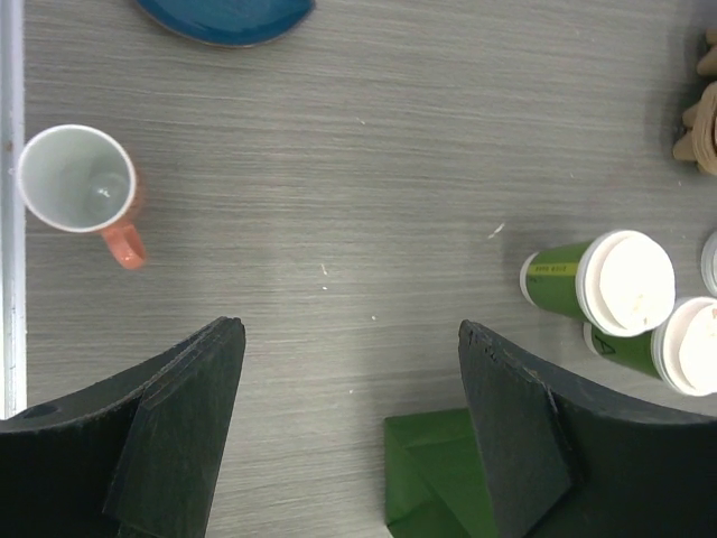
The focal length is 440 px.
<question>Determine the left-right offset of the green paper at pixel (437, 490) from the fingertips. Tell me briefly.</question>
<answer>Best guess: 5.9 centimetres to the right.</answer>
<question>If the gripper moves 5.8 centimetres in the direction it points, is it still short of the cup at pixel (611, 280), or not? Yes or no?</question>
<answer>Yes.</answer>
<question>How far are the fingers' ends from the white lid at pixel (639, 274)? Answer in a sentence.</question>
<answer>I estimate 31.5 centimetres.</answer>
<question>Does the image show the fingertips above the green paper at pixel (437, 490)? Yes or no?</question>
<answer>Yes.</answer>
